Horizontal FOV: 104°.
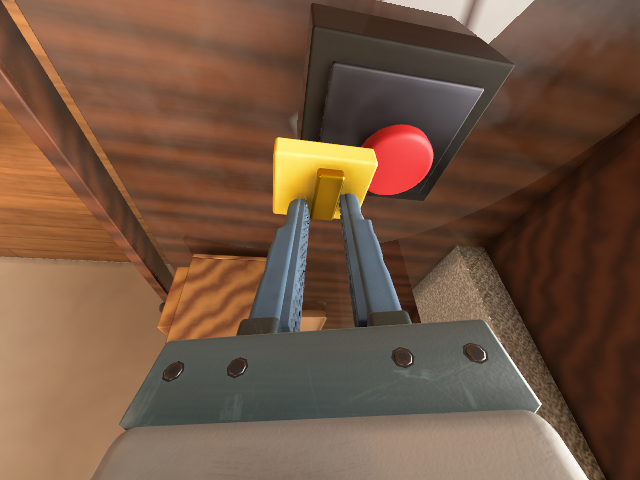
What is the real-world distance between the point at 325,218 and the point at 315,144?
0.154 feet

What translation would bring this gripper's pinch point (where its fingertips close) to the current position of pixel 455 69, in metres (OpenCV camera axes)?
(0.090, -0.095, 0.005)

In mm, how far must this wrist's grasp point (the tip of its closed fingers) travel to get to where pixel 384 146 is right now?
60

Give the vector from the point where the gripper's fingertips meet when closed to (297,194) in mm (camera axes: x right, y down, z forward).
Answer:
(-17, -8, -6)

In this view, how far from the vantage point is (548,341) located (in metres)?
0.374

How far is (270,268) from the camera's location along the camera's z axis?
0.340ft

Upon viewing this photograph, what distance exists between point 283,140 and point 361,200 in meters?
0.062

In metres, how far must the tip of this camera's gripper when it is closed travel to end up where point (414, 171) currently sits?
0.078

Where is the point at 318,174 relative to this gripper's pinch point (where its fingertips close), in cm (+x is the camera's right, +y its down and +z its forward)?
(-0.3, -1.5, -2.6)

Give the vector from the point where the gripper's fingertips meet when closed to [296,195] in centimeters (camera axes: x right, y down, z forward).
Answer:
(-1.8, -0.7, -0.5)

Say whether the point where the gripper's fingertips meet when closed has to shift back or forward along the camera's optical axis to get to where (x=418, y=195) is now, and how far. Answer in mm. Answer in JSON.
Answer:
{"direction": "forward", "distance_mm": 98}

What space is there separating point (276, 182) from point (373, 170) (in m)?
0.058

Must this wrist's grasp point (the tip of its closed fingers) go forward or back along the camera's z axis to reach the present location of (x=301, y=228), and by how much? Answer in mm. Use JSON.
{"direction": "back", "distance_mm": 37}

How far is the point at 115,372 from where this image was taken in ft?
4.869

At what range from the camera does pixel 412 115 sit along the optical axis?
190 millimetres

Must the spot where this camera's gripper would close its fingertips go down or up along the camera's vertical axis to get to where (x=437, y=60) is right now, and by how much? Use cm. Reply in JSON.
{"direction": "up", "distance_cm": 9.8}

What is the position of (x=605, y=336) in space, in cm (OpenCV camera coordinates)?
(35.1, 11.9, 31.0)

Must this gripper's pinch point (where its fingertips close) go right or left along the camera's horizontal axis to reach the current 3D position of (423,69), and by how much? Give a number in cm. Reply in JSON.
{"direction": "right", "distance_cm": 6.8}

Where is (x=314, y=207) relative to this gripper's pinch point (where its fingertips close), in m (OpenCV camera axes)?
(-0.006, 0.001, -0.007)

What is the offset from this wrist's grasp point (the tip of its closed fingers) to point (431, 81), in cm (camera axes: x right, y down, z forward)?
(7.3, -8.7, 0.5)
